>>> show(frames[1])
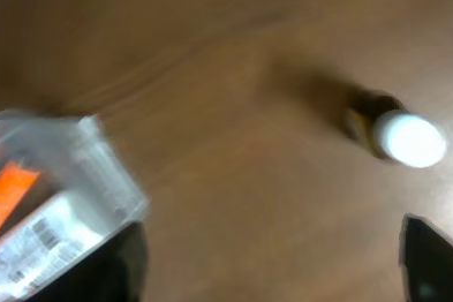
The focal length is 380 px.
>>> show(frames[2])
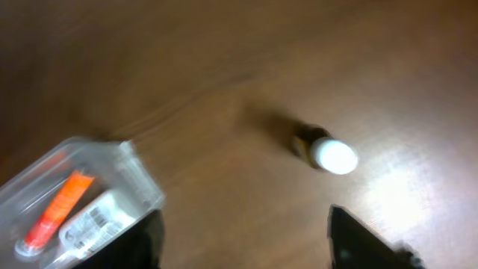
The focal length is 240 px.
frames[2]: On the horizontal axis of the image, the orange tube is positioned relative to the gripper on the left.
